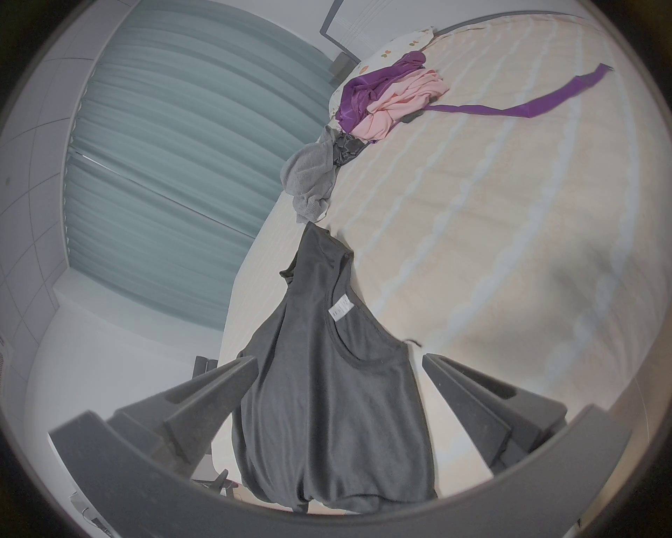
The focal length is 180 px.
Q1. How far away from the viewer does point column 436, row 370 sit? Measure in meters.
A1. 0.076 meters.

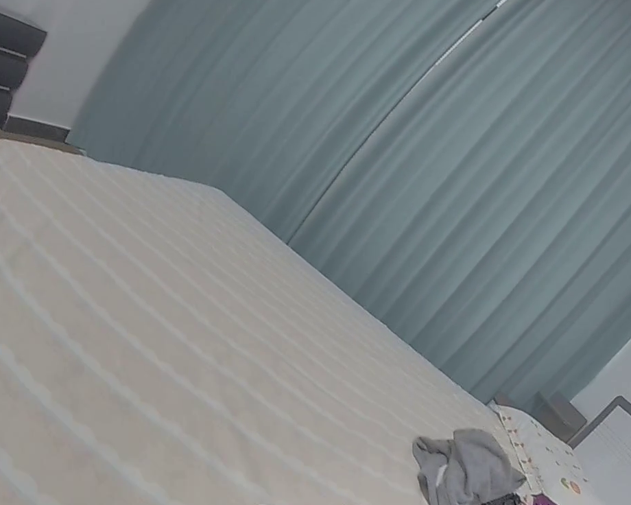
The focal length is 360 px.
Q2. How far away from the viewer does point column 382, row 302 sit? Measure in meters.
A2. 1.702 meters.

